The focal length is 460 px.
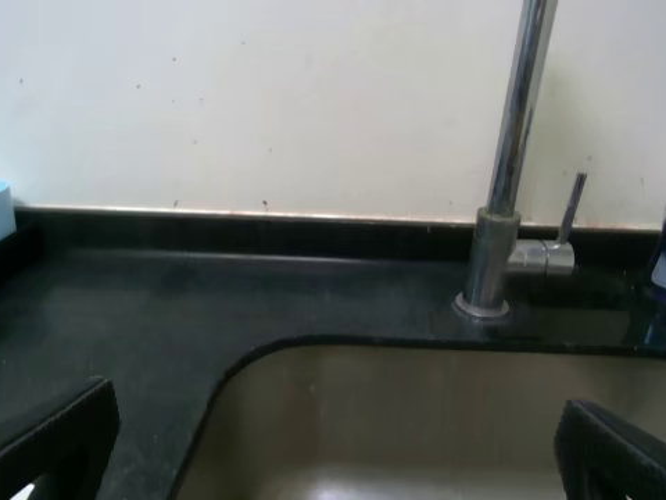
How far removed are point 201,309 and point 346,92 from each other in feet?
0.828

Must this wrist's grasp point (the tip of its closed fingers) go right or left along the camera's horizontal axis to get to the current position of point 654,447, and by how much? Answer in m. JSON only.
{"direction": "right", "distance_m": 0.051}

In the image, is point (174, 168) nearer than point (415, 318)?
No

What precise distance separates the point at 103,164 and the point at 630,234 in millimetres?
580

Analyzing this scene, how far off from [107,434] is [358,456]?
0.386 m

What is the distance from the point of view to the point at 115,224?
505 mm

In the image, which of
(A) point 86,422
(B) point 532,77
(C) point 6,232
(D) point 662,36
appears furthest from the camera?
(C) point 6,232

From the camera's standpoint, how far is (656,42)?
0.428 metres

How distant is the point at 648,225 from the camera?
503 millimetres

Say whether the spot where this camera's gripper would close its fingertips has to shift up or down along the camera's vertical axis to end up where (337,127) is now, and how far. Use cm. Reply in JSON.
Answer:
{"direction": "up", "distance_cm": 16.1}

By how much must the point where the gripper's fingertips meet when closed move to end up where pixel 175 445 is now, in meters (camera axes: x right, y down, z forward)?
(-0.101, 0.088, 0.189)

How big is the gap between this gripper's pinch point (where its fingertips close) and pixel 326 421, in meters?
0.343

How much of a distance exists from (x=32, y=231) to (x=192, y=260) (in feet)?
0.572

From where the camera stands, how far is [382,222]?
0.495 meters

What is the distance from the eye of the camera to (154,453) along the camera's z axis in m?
0.280

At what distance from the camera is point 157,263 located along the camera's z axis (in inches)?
19.57

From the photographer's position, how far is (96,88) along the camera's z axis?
45.7 centimetres

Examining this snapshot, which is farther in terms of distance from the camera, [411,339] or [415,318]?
[415,318]

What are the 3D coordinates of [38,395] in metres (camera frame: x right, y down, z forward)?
(-0.211, 0.104, 0.324)

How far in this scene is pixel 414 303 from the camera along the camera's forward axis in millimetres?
439

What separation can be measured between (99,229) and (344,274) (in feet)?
0.915

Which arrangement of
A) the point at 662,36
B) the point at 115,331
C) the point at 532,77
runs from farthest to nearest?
the point at 662,36 → the point at 115,331 → the point at 532,77

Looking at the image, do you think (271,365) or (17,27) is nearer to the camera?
(271,365)

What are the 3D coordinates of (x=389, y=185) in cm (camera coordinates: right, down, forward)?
(6.1, -6.9, 49.0)

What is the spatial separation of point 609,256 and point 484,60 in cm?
26.1

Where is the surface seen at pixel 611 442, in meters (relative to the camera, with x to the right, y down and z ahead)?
(0.049, 0.034, 0.078)

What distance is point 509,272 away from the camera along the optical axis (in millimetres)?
404
